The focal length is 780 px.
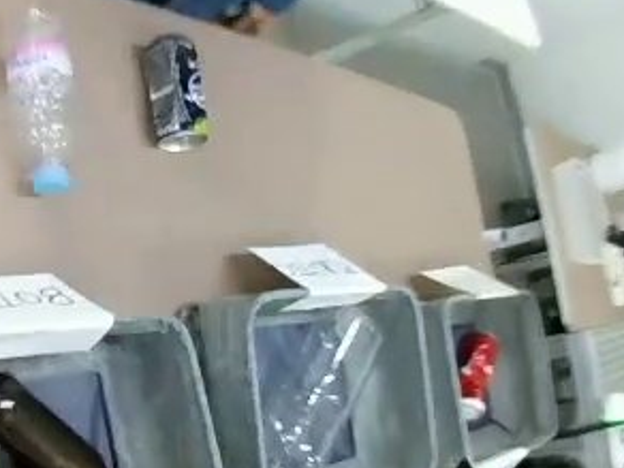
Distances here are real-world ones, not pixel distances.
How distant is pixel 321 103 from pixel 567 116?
2.891 m

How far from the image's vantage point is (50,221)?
0.650 metres

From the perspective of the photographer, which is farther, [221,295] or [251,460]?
[221,295]

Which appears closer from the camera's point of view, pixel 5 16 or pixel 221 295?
pixel 5 16

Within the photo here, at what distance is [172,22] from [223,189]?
0.199m

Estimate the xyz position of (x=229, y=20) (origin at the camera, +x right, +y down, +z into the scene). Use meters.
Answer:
(-0.098, -0.272, 0.959)

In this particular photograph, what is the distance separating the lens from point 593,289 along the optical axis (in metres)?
2.140

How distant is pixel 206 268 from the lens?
0.784 meters

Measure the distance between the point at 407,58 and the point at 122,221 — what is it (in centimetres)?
257.8

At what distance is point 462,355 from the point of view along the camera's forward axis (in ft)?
3.627

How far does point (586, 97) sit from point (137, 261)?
324.8 cm

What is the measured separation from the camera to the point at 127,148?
742 millimetres

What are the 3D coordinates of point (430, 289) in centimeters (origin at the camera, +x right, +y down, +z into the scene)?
(17.0, 7.7, 109.6)

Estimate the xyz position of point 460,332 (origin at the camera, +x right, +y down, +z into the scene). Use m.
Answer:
(0.223, 0.142, 1.138)

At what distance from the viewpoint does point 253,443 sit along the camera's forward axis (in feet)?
2.161

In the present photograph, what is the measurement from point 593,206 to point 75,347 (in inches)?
79.11

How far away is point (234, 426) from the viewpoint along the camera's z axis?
0.671 metres

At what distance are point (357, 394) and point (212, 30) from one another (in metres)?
0.458

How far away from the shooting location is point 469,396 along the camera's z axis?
1065 mm

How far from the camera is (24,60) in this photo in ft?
2.052

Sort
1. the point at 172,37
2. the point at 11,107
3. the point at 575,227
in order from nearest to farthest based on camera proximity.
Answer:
1. the point at 11,107
2. the point at 172,37
3. the point at 575,227

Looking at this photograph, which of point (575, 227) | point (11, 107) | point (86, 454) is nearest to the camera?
point (86, 454)

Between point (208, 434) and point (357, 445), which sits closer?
point (208, 434)
